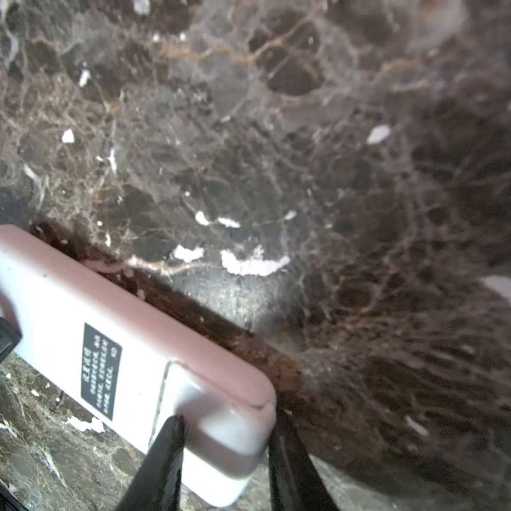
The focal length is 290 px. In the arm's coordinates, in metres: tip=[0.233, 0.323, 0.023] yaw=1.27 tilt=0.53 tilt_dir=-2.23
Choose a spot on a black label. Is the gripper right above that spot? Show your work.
Black label: pixel (102, 350)
Where the gripper would land: (219, 429)
Error right in the picture ≈ -0.040 m
Error up in the picture ≈ 0.021 m
Picture right, in the arm's axes = (cos(yaw), sin(yaw)) = (cos(1.27), sin(1.27)) = (0.296, 0.955)
Picture up, in the arm's axes = (-sin(yaw), cos(yaw)) = (-0.955, 0.296)
Move = error right · picture right + error up · picture up = -0.040 · (0.296, 0.955) + 0.021 · (-0.955, 0.296) = (-0.032, -0.032) m
Goal = tip + move = (0.233, 0.323) + (-0.032, -0.032) = (0.201, 0.291) m
Distance to move = √((-0.032)² + (-0.032)²) = 0.045 m
Lined up (within 0.02 m)? 0.045 ≥ 0.02, so no
